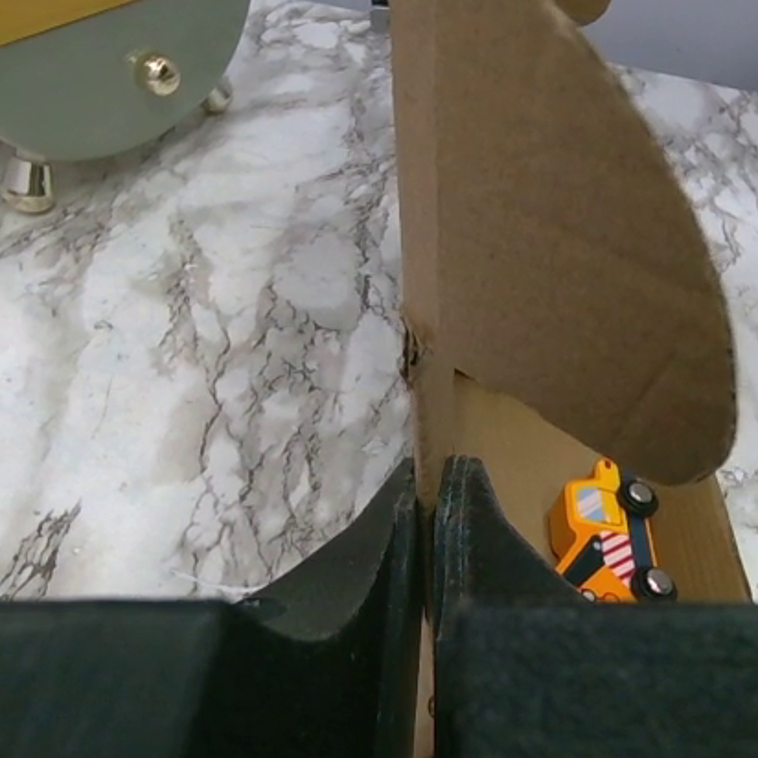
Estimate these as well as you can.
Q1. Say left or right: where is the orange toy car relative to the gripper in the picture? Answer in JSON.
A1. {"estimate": "right"}

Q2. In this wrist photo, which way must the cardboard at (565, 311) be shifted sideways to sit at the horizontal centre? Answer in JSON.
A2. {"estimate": "left"}

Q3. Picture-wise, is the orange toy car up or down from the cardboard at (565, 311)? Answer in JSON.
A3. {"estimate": "down"}

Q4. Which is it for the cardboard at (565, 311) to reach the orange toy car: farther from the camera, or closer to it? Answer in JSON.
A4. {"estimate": "farther"}

